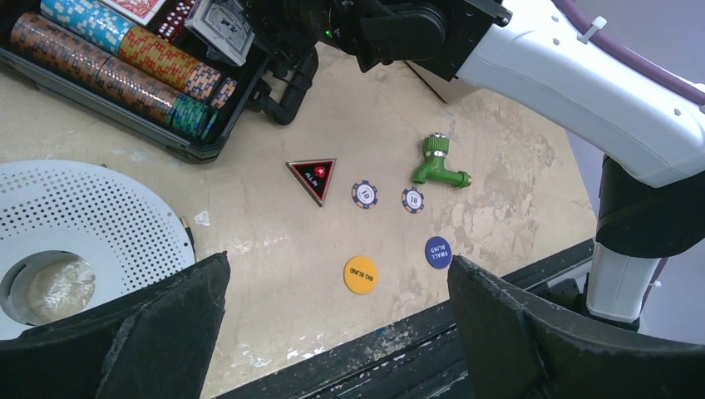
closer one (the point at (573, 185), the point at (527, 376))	The point at (527, 376).
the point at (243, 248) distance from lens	39.8 cm.
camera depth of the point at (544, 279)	63.4 cm.
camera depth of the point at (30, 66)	30.2 cm.
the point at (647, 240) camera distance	29.9 cm.
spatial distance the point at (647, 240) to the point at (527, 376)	30.0 cm.
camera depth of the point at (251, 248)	40.3 cm.
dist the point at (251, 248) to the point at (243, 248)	0.9 cm.
